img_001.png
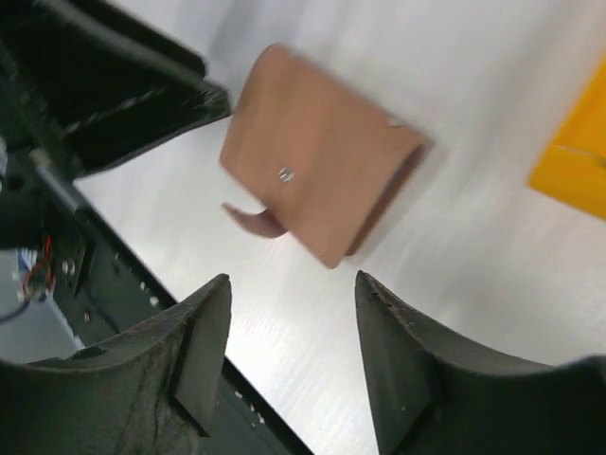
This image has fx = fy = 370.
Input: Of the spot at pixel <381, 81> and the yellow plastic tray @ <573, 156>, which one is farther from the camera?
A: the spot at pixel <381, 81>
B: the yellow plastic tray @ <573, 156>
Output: A
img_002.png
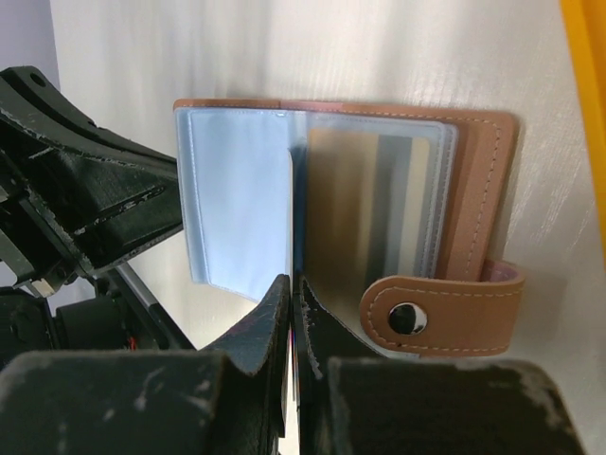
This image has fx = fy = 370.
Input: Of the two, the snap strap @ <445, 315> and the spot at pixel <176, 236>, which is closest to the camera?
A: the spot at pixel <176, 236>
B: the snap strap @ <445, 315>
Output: B
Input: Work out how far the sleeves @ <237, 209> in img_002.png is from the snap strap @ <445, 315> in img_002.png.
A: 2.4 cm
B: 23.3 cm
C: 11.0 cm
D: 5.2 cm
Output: C
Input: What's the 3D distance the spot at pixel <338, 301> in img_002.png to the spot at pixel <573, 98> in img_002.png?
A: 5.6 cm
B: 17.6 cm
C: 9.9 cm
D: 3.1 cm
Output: C
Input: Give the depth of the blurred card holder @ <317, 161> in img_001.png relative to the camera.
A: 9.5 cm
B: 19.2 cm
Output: B
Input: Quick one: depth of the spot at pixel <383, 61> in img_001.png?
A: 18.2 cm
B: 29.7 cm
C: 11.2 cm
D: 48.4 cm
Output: A
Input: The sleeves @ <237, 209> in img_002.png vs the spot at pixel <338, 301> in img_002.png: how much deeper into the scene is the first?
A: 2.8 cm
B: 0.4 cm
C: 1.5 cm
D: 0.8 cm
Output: A
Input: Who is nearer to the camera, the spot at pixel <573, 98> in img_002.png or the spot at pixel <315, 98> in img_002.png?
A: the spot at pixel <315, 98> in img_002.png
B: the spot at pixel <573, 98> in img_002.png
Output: B
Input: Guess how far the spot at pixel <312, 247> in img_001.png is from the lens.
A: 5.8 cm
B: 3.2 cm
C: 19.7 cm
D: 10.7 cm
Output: C
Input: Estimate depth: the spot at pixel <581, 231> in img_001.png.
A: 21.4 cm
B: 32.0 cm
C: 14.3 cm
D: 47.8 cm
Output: C
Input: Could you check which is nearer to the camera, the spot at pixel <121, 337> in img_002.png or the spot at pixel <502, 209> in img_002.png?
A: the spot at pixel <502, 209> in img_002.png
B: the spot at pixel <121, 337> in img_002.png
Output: A
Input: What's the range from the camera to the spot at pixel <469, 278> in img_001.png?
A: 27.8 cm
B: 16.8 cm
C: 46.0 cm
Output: B
